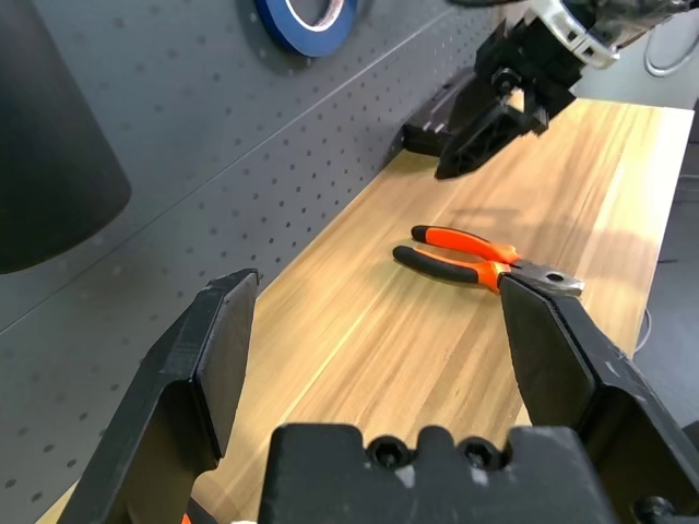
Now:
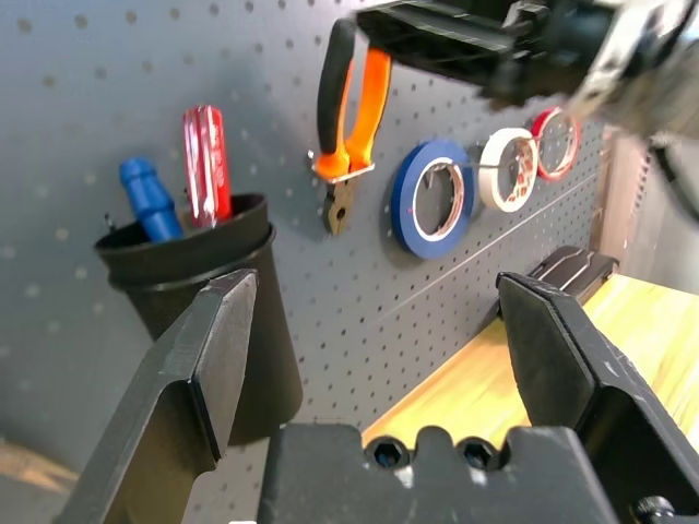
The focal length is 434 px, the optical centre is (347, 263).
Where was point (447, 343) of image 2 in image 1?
[351, 177]
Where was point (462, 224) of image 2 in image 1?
[348, 16]
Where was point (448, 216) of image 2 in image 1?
[329, 4]
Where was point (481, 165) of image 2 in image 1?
out of view
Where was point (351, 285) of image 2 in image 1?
[212, 90]
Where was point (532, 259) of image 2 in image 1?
[434, 80]
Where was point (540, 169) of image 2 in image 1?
out of view
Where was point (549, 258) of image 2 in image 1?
[451, 80]
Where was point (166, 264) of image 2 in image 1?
out of view
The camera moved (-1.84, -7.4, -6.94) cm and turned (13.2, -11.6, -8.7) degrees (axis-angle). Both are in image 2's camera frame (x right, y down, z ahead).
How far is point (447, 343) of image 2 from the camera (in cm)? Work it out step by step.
In image 1: (351, 177)
Lens distortion: small
With the camera's turn undone = (351, 177) rotated by (-13.2, 11.6, 8.7) degrees = (445, 286)
Parallax in y = 286 - 343 = -57 px
Pixels from centre = 286 - 263 = 23 px
Depth = (focal length · move down - pixels from centre · move ahead) / parallax = (434 · (-7.4) - 23 · (-6.94)) / (-57) = (-3211.6 - (-159.62)) / (-57) = -3051.98 / (-57) = 53.5 cm
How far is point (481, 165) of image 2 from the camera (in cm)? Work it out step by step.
In image 1: out of view, so can't triangulate
Estimated depth ≈ 43.4 cm
